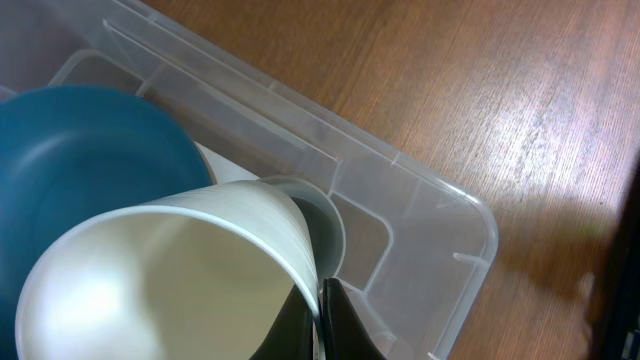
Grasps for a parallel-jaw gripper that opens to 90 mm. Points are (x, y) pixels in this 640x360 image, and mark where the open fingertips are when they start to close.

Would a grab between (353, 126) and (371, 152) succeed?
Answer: No

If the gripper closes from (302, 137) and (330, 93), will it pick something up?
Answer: No

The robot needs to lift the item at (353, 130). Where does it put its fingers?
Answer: [[358, 158], [376, 125]]

